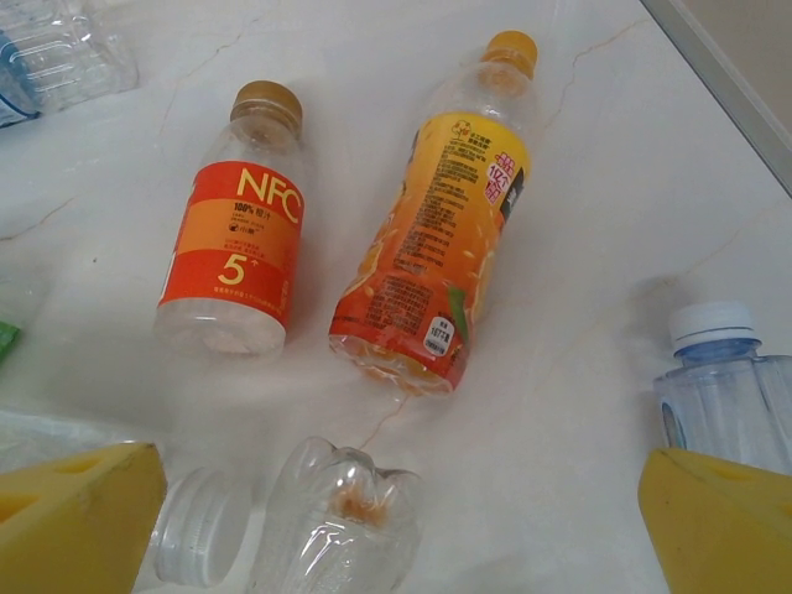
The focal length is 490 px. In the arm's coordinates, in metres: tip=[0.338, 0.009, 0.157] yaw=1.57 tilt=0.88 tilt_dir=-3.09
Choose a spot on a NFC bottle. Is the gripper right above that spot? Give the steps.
NFC bottle: pixel (235, 253)
Where the gripper would land: (415, 491)
Gap right in the image: about -0.077 m
Gap up in the image: about 0.097 m
Image right, in the arm's axes = (cos(yaw), sin(yaw)) = (cos(1.57), sin(1.57)) = (0.001, 1.000)
Image up, in the arm's axes = (-sin(yaw), cos(yaw)) = (-1.000, 0.001)
Move = gap right * image right + gap up * image up = -0.077 * (0.001, 1.000) + 0.097 * (-1.000, 0.001) = (-0.097, -0.077) m
Target = tip + move = (0.338, 0.009) + (-0.097, -0.077) = (0.241, -0.068) m
Distance to move = sqrt((-0.097)^2 + (-0.077)^2) = 0.124 m
Lined up (within 0.02 m)? 0.124 >= 0.02, so no
